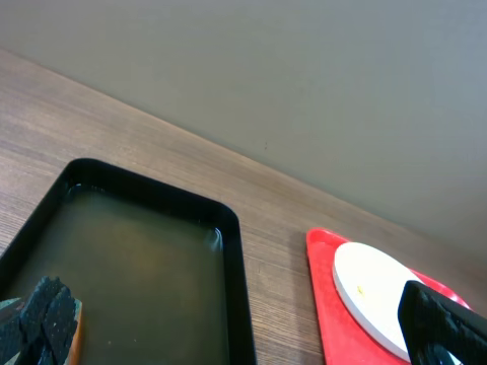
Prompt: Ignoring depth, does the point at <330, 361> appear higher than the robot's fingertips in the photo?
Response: No.

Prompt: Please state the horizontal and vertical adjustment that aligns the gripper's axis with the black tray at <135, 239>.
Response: Move the gripper 99mm left and 120mm down.

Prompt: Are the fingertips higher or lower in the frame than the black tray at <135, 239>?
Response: The fingertips are lower in the frame.

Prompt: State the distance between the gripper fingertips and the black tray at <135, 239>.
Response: The gap is 249mm.

